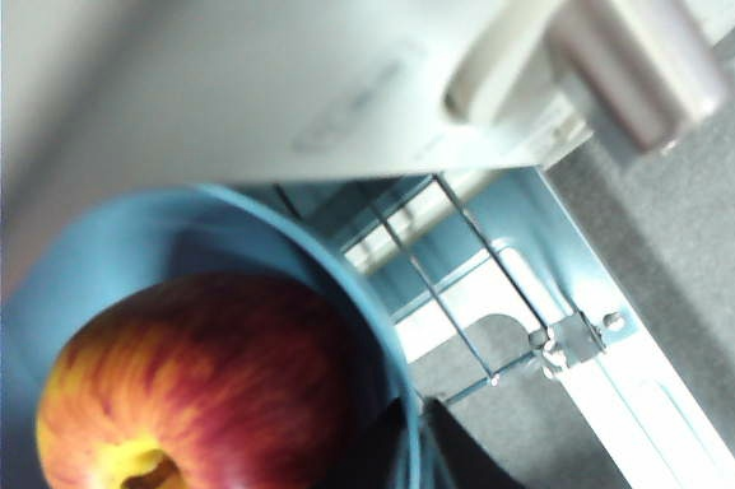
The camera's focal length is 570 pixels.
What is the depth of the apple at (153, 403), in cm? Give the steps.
True size ≈ 6.4 cm
Edges: (37, 413), (351, 388)
Size in pixels = √((351 − 37)² + (413 − 388)²) = 315 px
Depth = focal length × true size ÷ size in pixels = 570 × 6.4 ÷ 315 = 11.6 cm
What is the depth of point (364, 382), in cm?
13.8
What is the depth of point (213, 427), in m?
0.110
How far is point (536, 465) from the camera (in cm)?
25.3
